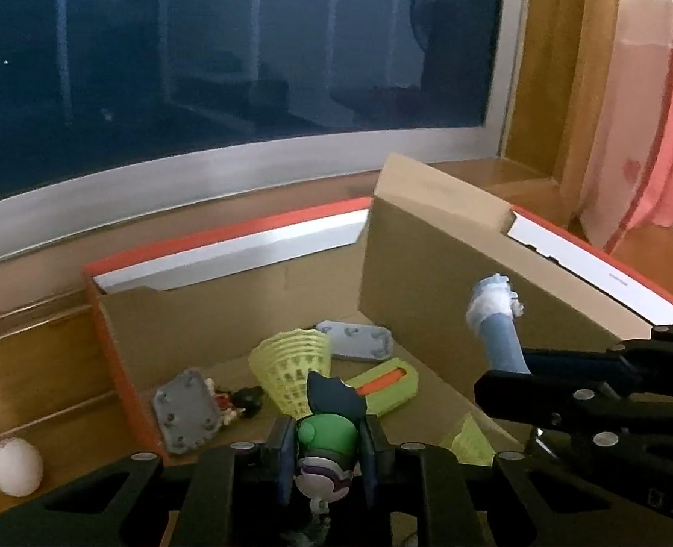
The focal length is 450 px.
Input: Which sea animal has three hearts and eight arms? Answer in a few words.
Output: An octopus.
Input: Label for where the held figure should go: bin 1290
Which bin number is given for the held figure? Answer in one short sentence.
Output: The held figure should go in bin 1290.
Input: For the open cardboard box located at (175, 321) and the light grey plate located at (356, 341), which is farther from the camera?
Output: the light grey plate
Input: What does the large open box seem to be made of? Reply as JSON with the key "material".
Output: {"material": "cardboard"}
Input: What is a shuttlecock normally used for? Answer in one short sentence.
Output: It is hit back and forth with rackets in a game of badminton.
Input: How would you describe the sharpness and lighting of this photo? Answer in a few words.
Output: A bit soft, with dim indoor lighting.
